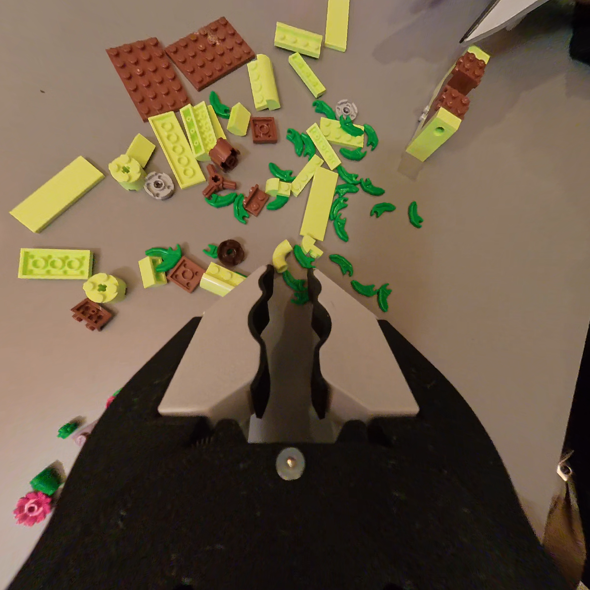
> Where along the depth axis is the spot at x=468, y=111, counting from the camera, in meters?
approx. 0.198 m
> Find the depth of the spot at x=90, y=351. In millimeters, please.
approx. 135 mm
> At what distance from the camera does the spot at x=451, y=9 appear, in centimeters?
approx. 20.6 cm
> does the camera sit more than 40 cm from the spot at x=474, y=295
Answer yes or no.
no
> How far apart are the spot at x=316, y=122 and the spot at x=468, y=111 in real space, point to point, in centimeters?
approx. 12.8 cm
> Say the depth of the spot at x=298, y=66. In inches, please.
approx. 6.7 in
